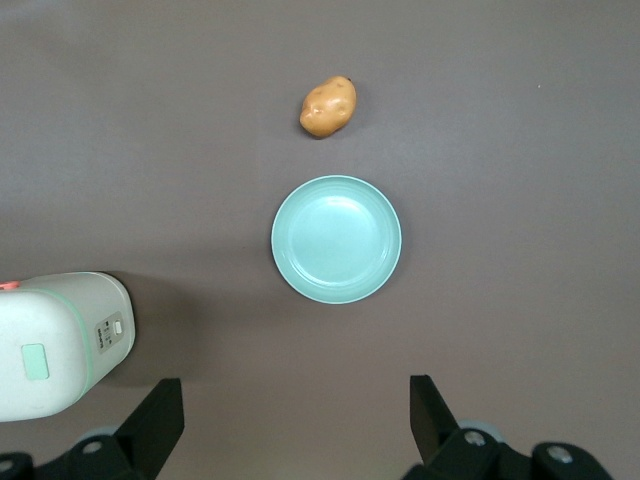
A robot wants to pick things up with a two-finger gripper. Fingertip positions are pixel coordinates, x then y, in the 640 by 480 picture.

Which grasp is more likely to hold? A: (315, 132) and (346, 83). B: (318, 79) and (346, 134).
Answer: B

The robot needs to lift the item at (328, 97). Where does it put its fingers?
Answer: [[313, 83], [343, 135]]

